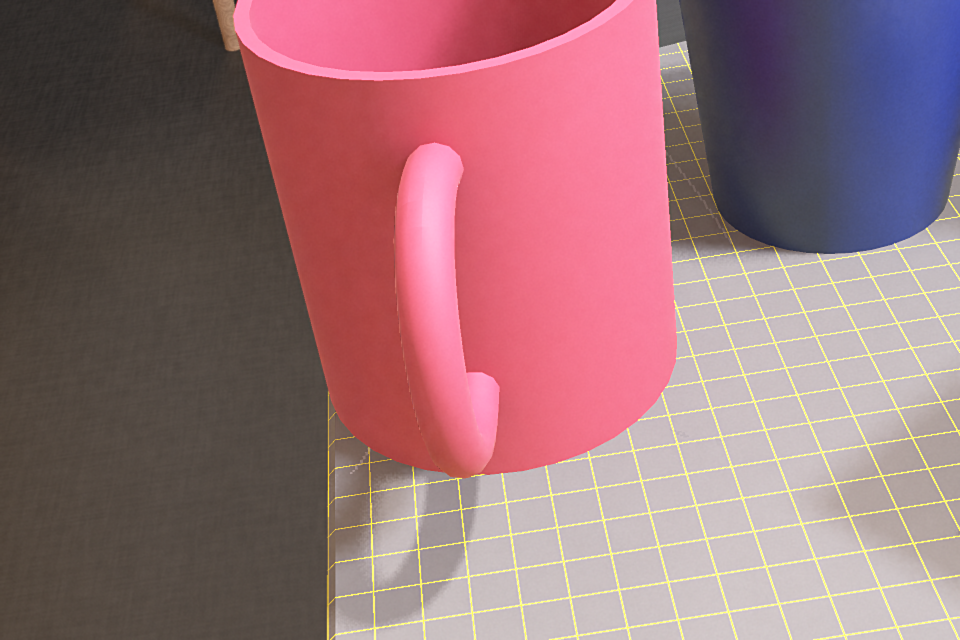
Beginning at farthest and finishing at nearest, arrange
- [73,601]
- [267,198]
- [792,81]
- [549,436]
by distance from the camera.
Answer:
[267,198] > [73,601] > [792,81] > [549,436]

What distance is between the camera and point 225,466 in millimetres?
1272

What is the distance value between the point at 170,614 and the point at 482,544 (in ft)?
3.02

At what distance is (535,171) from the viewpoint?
0.813 ft

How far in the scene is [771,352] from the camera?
1.010ft

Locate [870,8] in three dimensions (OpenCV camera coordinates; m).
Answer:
(0.081, -0.065, 0.288)

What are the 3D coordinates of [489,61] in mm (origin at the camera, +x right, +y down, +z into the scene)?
(2, -44, 235)

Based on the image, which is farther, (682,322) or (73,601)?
(73,601)

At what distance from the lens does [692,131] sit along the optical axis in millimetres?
390

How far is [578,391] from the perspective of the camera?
28.0 cm

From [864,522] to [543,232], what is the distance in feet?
0.27

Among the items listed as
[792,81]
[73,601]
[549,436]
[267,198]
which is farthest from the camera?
[267,198]

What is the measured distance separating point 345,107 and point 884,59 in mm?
125

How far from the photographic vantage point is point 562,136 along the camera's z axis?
0.809 feet

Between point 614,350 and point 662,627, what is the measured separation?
0.06 m

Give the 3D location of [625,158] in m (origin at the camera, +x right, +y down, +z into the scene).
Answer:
(0.027, -0.030, 0.260)

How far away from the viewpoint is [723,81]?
318mm

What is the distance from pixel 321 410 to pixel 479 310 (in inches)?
42.12

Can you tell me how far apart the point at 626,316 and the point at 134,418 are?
1134 mm

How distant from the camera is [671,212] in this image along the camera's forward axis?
35.8 centimetres

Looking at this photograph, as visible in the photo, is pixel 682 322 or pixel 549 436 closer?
pixel 549 436

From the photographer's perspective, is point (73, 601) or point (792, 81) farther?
point (73, 601)

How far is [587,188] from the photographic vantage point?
255 mm
